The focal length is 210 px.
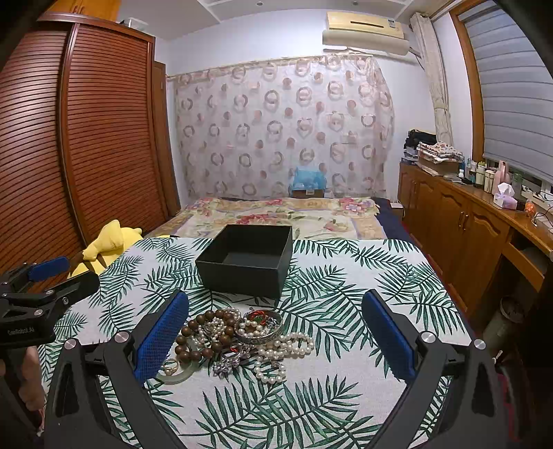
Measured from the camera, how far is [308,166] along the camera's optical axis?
2086 millimetres

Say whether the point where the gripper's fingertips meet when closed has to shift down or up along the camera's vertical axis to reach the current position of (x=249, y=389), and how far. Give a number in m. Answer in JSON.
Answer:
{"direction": "down", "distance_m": 0.128}

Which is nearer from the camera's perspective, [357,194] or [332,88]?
[332,88]

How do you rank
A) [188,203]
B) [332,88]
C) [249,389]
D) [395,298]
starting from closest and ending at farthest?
[249,389] → [395,298] → [332,88] → [188,203]

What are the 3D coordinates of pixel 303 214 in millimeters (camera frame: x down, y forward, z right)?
(-117, 1316, 175)

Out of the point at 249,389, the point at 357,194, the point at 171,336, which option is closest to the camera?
the point at 171,336

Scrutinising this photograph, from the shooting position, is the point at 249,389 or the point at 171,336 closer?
the point at 171,336

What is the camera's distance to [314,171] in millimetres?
2080

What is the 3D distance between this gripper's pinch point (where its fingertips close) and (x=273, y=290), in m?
0.172

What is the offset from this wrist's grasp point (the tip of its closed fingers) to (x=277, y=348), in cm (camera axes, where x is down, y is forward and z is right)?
(9.9, 9.5, 0.2)

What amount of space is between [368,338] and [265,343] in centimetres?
12.6

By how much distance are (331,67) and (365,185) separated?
127.6 cm

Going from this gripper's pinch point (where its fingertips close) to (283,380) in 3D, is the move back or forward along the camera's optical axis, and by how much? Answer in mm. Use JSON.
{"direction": "forward", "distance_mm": 58}

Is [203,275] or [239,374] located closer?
[239,374]

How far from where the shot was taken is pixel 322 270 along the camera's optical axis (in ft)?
1.158

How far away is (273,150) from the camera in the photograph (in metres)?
2.049

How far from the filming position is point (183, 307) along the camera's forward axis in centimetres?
10.0

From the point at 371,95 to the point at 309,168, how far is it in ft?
3.369

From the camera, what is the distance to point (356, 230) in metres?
1.081

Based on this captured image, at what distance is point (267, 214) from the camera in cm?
136.2

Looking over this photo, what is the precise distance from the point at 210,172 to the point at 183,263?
6.689ft

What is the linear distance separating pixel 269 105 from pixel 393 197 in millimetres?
1621

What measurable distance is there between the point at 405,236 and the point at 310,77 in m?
1.717

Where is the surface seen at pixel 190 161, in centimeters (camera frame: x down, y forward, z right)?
(-81.1, 219.4, -96.4)

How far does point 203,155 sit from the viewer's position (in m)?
2.143

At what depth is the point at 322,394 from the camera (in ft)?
0.547

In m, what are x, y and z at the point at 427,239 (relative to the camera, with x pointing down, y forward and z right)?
(0.053, 1.438, 1.258)
